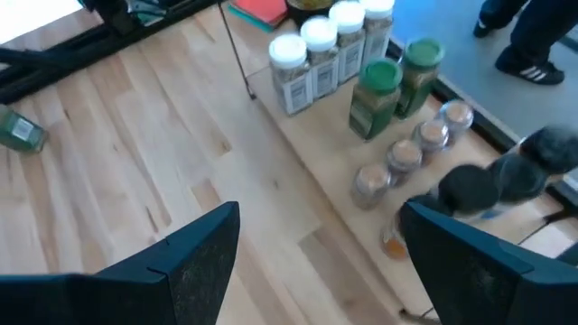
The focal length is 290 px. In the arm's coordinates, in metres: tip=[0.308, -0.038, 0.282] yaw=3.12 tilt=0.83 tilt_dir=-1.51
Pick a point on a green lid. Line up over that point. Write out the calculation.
Green lid: pixel (380, 78)
Where the gripper would land: (323, 282)
Gap right in the image: about 0.069 m
Gap up in the image: about 0.192 m
Image right, in the arm's axes = (cos(yaw), sin(yaw)) = (cos(3.12), sin(3.12)) = (-1.000, 0.022)
Image up, in the arm's axes = (-sin(yaw), cos(yaw)) = (-0.022, -1.000)
Move = gap right * image right + gap up * image up = 0.069 * (-1.000, 0.022) + 0.192 * (-0.022, -1.000) = (-0.073, -0.190) m
Goal = tip + move = (0.308, -0.038) + (-0.073, -0.190) = (0.235, -0.228) m
Length of the move = sqrt((-0.073)^2 + (-0.190)^2) = 0.204 m
Already lined up (within 0.02 m)? 0.204 >= 0.02, so no
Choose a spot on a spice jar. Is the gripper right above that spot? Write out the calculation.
Spice jar: pixel (287, 48)
Where the gripper would land: (323, 282)
Gap right in the image: about -0.032 m
Gap up in the image: about 0.244 m
Image right, in the arm's axes = (cos(yaw), sin(yaw)) = (cos(3.12), sin(3.12)) = (-1.000, 0.022)
Image up, in the arm's axes = (-sin(yaw), cos(yaw)) = (-0.022, -1.000)
Move = gap right * image right + gap up * image up = -0.032 * (-1.000, 0.022) + 0.244 * (-0.022, -1.000) = (0.027, -0.245) m
Goal = tip + move = (0.308, -0.038) + (0.027, -0.245) = (0.335, -0.283) m
Length of the move = sqrt(0.027^2 + (-0.245)^2) = 0.246 m
Lined up (within 0.02 m)? 0.246 >= 0.02, so no
